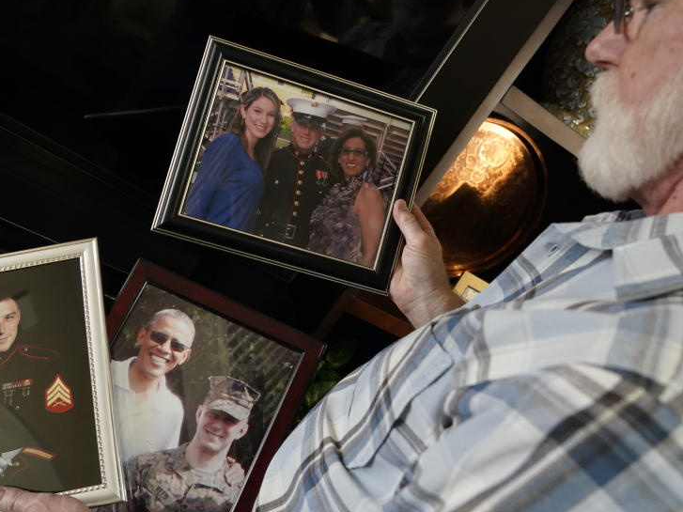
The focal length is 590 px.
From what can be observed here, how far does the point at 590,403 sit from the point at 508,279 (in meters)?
0.36

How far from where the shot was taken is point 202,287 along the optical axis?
3.66ft

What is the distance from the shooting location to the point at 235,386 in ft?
3.58

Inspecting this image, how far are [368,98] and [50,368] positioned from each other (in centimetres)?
71

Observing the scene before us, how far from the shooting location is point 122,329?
3.49ft

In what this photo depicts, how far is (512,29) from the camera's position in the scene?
1125 millimetres

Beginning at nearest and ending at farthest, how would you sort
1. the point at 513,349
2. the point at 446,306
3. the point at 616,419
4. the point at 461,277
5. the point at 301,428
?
the point at 616,419 < the point at 513,349 < the point at 301,428 < the point at 446,306 < the point at 461,277

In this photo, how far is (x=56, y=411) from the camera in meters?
0.94

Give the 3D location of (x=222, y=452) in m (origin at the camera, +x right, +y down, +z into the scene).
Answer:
(-0.22, 0.35, 1.06)

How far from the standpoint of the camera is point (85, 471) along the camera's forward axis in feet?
3.05

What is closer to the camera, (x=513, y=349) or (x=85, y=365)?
(x=513, y=349)

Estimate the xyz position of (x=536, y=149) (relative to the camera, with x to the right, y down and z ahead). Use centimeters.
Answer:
(48, -26, 147)

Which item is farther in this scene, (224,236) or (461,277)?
(461,277)

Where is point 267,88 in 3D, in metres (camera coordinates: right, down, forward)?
(-0.13, -0.29, 1.03)

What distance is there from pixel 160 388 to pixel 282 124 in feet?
1.71

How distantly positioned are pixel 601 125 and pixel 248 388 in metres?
0.73

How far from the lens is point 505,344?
62 centimetres

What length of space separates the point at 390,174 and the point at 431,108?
142 mm

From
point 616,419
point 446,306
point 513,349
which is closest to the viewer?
point 616,419

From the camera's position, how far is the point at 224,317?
112cm

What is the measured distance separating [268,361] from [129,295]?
29cm

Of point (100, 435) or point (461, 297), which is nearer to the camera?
point (100, 435)

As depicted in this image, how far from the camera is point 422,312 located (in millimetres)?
1115
